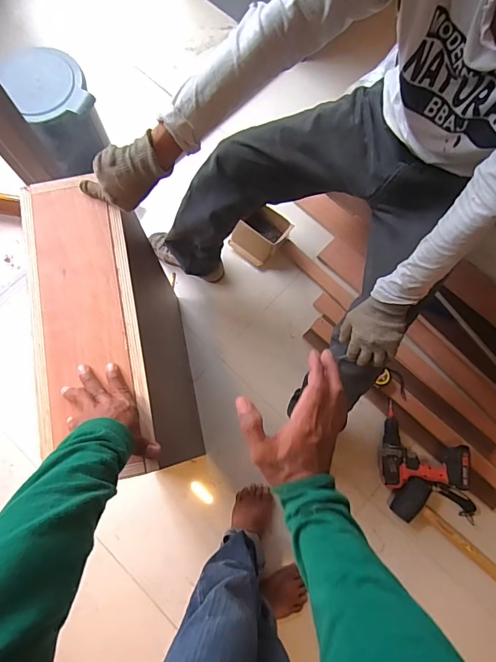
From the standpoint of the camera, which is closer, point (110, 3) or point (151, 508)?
point (151, 508)

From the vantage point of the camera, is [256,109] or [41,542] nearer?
[41,542]

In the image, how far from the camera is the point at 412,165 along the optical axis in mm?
804

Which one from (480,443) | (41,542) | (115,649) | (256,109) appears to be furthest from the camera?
(256,109)

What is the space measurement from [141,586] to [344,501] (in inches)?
34.92

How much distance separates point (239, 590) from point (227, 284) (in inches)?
33.50

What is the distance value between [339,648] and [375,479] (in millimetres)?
866

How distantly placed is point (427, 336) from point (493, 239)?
16.16 inches

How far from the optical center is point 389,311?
75.6 centimetres

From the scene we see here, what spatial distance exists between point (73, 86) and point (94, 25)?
0.765 m

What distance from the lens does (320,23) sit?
1.781 ft

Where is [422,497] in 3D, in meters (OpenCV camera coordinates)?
(0.469, 0.448, 1.106)

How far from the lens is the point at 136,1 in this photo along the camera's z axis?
5.290 ft

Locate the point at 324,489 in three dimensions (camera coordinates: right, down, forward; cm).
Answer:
(8.3, 17.2, 44.7)

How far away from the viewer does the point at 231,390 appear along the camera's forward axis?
124.1 centimetres

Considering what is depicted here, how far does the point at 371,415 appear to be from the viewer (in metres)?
1.186

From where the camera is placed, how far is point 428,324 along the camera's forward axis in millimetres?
1240

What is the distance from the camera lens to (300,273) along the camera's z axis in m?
1.327

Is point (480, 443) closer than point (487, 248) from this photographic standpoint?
No

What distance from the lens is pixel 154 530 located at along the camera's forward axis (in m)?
1.119

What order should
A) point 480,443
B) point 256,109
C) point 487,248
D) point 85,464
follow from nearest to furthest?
point 85,464
point 487,248
point 480,443
point 256,109

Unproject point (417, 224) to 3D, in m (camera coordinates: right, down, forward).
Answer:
(0.343, -0.214, 0.833)

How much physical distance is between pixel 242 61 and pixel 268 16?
0.061m
